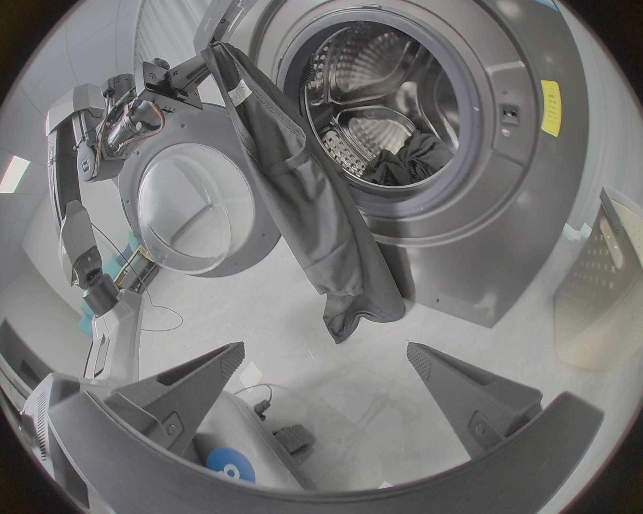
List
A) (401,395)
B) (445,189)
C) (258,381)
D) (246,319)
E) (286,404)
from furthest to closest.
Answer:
(246,319) → (258,381) → (286,404) → (401,395) → (445,189)

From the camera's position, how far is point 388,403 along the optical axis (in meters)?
0.320

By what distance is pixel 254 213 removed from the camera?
15.26 inches

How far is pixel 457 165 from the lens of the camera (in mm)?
162

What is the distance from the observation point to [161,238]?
0.365 m

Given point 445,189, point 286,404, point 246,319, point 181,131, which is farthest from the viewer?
point 246,319

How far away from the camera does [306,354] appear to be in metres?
0.489

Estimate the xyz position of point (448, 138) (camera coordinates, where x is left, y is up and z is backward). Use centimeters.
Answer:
(-31.7, 29.6, -32.1)

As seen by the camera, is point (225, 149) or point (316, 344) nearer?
point (225, 149)

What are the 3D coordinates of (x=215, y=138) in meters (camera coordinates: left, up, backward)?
(0.210, 0.234, -0.269)

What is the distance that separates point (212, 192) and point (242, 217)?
0.092 m

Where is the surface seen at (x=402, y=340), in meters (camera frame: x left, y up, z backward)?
(-0.215, -0.224, -0.409)

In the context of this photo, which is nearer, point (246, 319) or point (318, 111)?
point (318, 111)

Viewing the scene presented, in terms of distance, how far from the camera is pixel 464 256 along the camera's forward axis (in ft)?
0.785

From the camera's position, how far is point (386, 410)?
0.310 m

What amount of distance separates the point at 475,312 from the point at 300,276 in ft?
2.008

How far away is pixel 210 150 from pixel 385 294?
490 mm

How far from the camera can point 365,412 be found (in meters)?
0.325

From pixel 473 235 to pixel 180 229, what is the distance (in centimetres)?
60.8

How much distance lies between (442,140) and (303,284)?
65.7 cm

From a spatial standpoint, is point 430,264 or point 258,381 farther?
point 258,381

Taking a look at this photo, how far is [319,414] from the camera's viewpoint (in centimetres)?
35.7

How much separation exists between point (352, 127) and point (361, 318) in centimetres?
61.1
